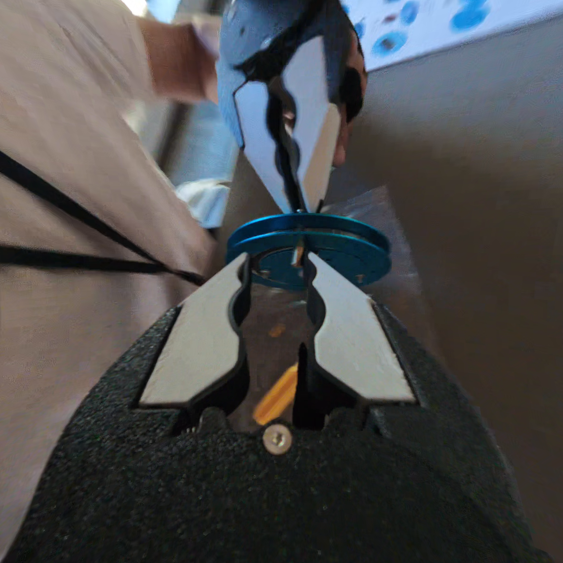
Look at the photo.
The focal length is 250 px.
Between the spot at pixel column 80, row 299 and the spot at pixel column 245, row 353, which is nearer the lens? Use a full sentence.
Between the spot at pixel column 80, row 299 and the spot at pixel column 245, row 353, the nearer to the camera turns out to be the spot at pixel column 245, row 353.
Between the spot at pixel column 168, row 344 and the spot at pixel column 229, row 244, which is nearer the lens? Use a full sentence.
Between the spot at pixel column 168, row 344 and the spot at pixel column 229, row 244, the nearer to the camera turns out to be the spot at pixel column 168, row 344.
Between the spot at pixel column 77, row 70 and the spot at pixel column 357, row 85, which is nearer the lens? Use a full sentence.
Between the spot at pixel column 77, row 70 and the spot at pixel column 357, row 85, the nearer to the camera turns out to be the spot at pixel column 357, row 85.
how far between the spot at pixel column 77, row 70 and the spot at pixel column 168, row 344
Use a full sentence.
Taking depth into account, the spot at pixel column 77, row 70 and the spot at pixel column 168, row 344 are 31.3cm apart.
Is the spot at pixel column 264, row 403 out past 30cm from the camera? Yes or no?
No
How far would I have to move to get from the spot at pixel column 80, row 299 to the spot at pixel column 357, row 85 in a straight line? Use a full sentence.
The actual distance between the spot at pixel column 80, row 299 and the spot at pixel column 357, row 85 is close to 28.0cm.
